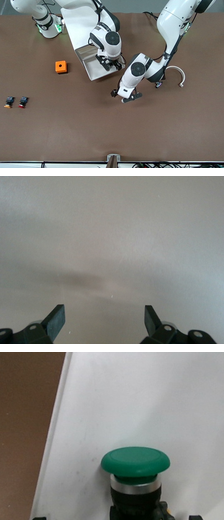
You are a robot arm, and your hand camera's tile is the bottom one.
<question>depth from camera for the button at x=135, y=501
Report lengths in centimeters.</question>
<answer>Roughly 12.5 cm.</answer>
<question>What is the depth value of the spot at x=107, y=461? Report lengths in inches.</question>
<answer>5.1 in.</answer>
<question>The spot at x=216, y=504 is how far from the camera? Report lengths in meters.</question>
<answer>Close to 0.161 m.</answer>
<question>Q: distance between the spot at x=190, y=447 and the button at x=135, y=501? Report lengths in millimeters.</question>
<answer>My estimate is 55 mm.</answer>
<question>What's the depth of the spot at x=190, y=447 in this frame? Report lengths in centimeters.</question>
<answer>The spot at x=190, y=447 sits about 15.4 cm away.</answer>
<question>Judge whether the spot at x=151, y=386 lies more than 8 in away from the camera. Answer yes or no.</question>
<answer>no</answer>
